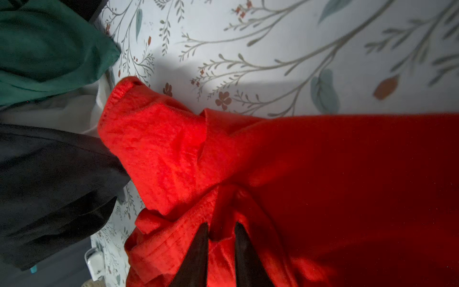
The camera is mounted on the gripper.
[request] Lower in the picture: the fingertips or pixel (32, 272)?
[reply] Pixel (32, 272) is lower in the picture.
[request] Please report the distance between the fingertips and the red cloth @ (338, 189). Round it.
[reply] Looks like 7 cm.
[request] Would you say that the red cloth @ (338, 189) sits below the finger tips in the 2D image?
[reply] No.
